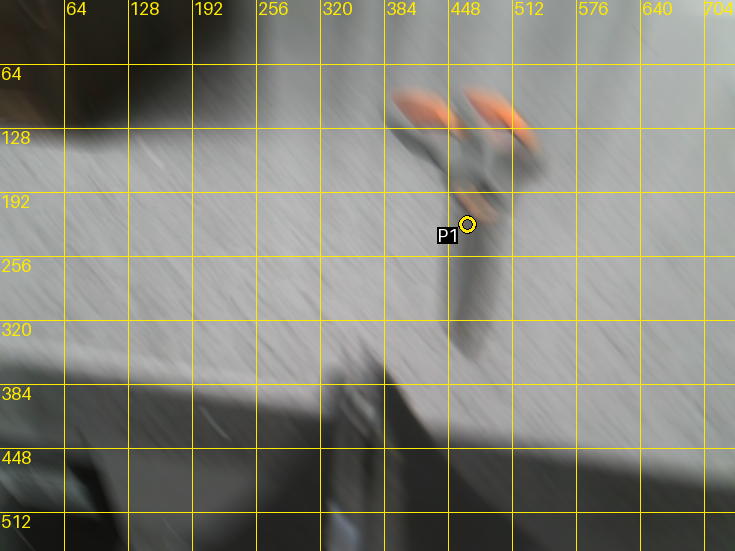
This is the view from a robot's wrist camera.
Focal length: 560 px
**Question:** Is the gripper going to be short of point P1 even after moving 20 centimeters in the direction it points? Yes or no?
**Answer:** no

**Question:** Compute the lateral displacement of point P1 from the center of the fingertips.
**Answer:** right by 4.2 centimeters

